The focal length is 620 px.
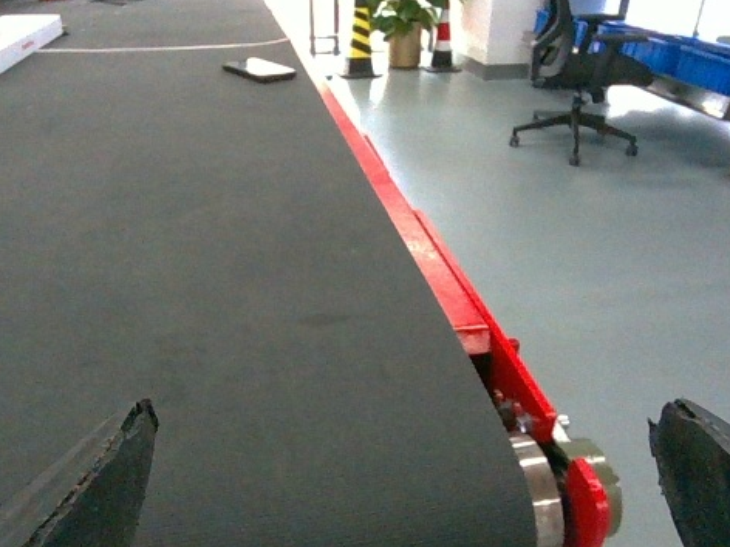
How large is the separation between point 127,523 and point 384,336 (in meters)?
0.40

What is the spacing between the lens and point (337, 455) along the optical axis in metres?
0.38

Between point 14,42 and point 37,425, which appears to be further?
point 14,42

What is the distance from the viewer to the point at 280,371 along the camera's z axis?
44.7 centimetres

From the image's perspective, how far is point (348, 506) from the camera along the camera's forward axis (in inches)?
14.17

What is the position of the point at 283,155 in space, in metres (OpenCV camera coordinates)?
(-0.112, -0.161, 0.848)

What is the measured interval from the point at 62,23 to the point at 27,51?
17.71 inches

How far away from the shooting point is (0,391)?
419 millimetres

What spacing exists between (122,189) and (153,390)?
38.5 centimetres

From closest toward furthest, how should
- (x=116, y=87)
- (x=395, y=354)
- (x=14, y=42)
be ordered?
(x=395, y=354), (x=116, y=87), (x=14, y=42)

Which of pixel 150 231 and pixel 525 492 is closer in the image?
pixel 525 492

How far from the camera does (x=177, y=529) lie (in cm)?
34.1

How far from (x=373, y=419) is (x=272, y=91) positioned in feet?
2.76

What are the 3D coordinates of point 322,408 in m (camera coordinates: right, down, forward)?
(-0.029, 0.092, 0.417)

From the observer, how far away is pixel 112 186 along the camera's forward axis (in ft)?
2.44

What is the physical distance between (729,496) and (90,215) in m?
0.69

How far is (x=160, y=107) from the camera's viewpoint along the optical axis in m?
1.03

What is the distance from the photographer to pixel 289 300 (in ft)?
1.74

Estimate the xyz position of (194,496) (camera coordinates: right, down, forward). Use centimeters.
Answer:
(-9.9, 13.0, 35.6)

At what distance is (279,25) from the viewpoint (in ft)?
5.68

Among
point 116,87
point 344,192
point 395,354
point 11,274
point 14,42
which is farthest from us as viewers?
point 14,42

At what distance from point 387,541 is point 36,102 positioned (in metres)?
1.00

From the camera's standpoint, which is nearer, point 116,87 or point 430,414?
point 430,414
